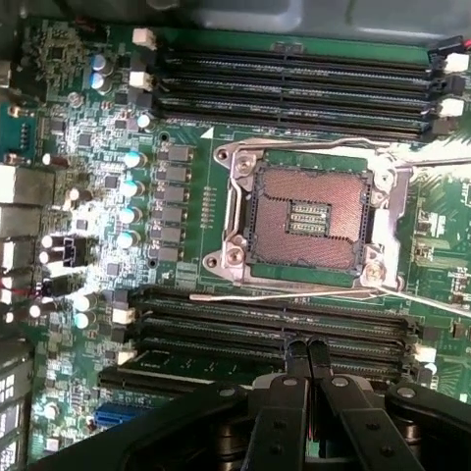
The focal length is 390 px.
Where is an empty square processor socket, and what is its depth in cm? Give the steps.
Position in the image: (304, 210)
Endpoints: (251, 210), (366, 223)
Size in the image = sqrt((366 - 251)^2 + (223 - 210)^2) = 116 px
True size: about 5.8 cm
Distance from the camera = focal length * true size / size in the image = 390 * 5.8 / 116 = 19.5 cm
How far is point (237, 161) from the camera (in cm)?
19.2
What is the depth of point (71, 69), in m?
0.203
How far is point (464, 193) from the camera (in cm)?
19.1
